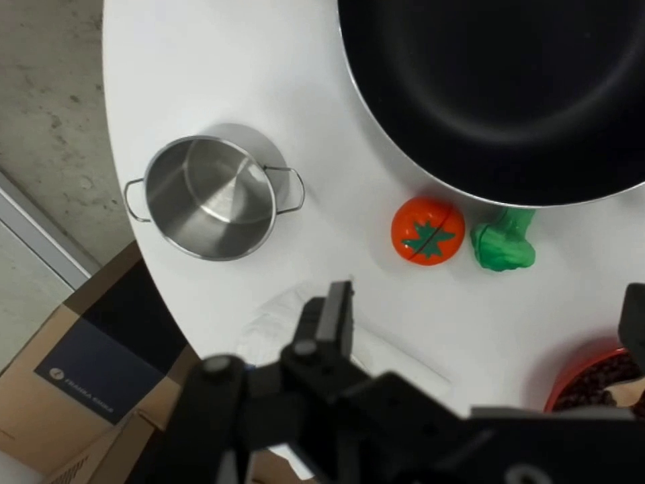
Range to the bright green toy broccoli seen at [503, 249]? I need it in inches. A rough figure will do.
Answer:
about 15 inches
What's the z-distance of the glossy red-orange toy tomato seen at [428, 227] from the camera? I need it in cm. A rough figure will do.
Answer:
about 38 centimeters
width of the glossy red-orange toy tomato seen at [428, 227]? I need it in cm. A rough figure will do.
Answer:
about 6 centimeters
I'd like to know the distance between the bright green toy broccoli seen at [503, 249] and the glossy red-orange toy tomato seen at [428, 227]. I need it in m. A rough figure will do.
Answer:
about 0.06 meters
